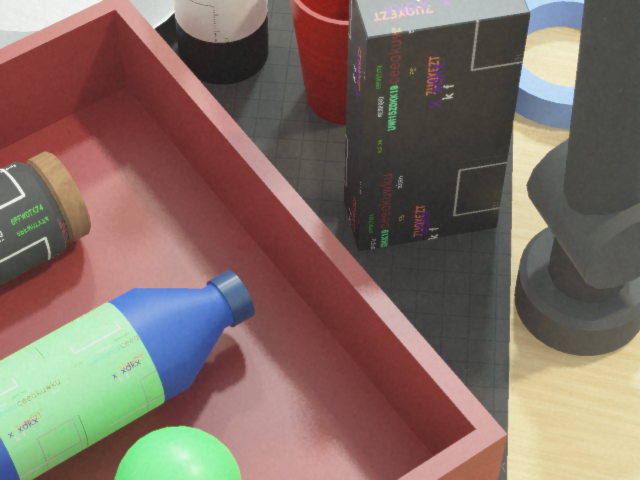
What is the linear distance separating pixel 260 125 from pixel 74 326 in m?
0.224

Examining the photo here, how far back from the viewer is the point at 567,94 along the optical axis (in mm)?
1003

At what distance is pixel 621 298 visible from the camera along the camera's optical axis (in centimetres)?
90.0

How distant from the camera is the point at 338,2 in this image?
1007 mm

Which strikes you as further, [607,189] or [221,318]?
[221,318]

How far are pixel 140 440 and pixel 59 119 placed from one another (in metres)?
0.276

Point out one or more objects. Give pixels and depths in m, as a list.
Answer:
- box (429, 115): 0.869 m
- bottle (109, 369): 0.838 m

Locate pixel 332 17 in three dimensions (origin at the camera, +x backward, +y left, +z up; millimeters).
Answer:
(-1015, -8, 142)

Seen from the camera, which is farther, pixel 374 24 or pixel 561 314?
pixel 561 314

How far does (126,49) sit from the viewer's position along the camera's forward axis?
994 millimetres

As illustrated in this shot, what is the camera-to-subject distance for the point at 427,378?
82.7 cm

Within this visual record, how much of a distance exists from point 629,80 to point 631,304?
195 millimetres

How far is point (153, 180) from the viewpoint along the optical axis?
0.988m

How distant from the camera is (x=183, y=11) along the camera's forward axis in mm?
997

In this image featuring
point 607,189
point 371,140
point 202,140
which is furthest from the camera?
point 202,140

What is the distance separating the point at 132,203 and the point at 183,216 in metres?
0.033

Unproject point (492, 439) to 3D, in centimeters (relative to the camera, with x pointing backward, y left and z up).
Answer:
(-80.0, -8.7, -10.1)

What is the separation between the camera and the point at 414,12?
0.819 meters
